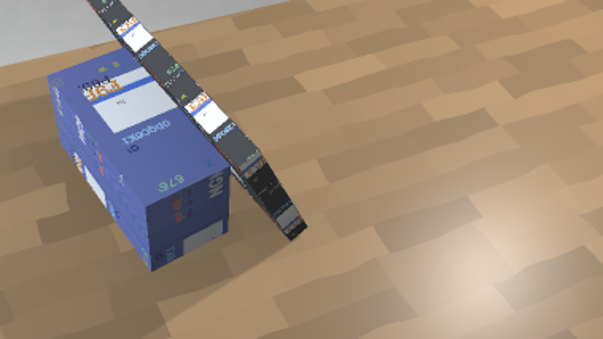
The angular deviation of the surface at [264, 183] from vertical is 1 degree.
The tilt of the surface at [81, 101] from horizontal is 0 degrees.
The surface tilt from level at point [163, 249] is 90 degrees.
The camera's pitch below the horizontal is 48 degrees.
